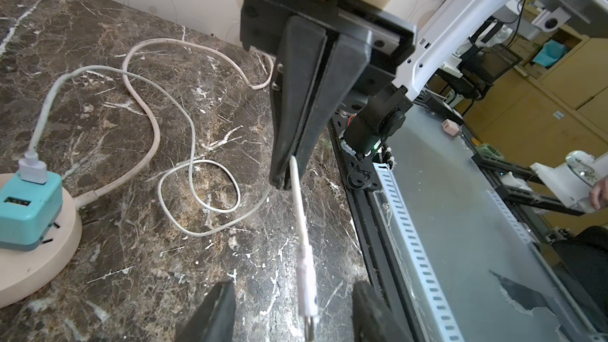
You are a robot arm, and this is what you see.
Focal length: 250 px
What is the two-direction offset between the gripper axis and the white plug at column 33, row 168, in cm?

18.2 centimeters to the left / 0.1 centimeters up.

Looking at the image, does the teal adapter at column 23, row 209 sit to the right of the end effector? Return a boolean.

False

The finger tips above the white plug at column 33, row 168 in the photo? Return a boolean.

False.

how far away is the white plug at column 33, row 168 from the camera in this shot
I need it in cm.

17.2 centimeters.

